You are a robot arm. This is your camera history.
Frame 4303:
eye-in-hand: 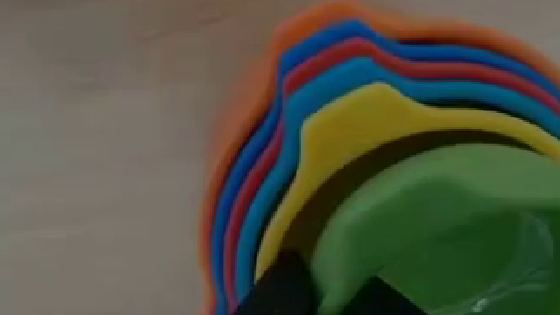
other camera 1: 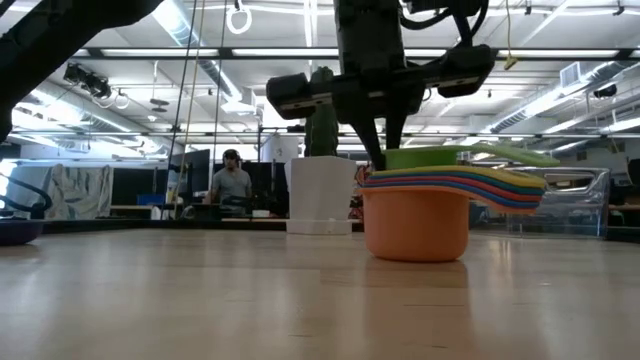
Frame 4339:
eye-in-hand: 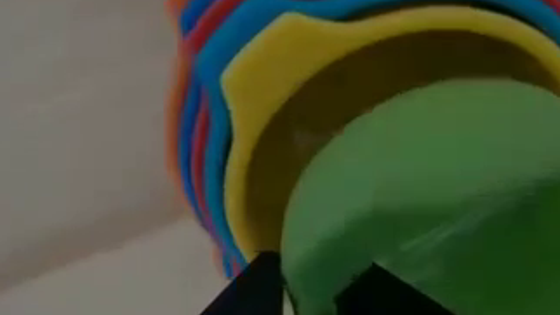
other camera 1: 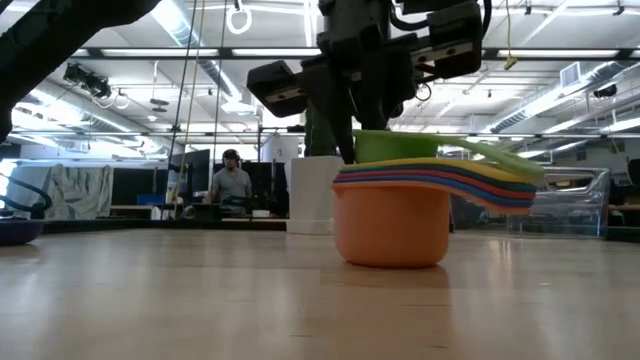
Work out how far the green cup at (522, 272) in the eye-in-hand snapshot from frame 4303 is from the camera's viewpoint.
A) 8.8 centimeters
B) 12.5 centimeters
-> B) 12.5 centimeters
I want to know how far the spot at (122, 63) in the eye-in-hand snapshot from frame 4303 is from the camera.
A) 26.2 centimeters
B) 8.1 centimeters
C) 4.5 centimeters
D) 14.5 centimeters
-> D) 14.5 centimeters
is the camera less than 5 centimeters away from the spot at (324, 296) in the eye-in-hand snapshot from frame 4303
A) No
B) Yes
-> A) No
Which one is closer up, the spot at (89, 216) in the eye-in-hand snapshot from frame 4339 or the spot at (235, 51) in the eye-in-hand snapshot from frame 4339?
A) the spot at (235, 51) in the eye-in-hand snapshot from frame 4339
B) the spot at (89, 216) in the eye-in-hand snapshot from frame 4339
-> A) the spot at (235, 51) in the eye-in-hand snapshot from frame 4339
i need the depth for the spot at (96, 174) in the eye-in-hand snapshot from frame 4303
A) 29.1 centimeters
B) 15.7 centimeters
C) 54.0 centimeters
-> B) 15.7 centimeters
